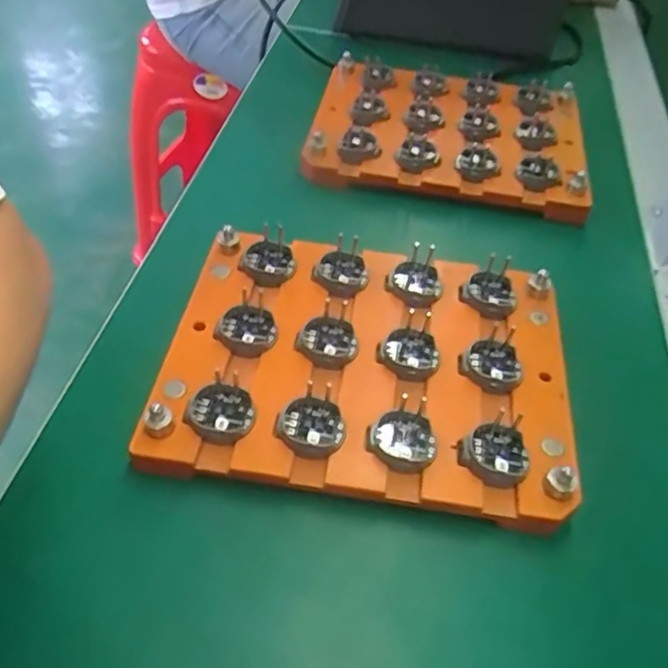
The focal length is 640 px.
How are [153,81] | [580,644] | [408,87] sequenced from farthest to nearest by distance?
1. [153,81]
2. [408,87]
3. [580,644]

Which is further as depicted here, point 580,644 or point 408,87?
point 408,87

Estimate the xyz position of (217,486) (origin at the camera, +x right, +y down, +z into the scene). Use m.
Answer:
(-0.051, 0.066, 0.278)

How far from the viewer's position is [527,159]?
0.438 meters

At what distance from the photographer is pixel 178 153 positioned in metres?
1.446

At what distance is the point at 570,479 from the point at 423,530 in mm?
65

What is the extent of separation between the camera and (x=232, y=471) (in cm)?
26.4

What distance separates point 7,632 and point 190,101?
3.530ft

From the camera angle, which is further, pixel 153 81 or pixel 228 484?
pixel 153 81

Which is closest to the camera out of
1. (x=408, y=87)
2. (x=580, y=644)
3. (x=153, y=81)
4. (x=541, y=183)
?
(x=580, y=644)

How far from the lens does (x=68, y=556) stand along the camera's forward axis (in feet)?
0.817

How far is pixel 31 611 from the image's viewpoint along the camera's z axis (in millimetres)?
235

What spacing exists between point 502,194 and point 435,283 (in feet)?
0.376

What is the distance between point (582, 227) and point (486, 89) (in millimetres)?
161

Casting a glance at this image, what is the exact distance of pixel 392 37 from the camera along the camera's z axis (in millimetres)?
601

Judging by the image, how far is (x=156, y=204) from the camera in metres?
1.278

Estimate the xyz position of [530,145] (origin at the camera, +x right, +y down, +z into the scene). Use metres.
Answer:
(0.136, -0.131, 0.443)

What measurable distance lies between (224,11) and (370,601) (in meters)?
0.918

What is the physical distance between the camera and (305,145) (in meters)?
0.420

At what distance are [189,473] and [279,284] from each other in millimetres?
115

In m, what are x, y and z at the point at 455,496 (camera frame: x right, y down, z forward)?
(0.050, 0.067, 0.261)

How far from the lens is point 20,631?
230 mm

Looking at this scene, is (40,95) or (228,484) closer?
(228,484)
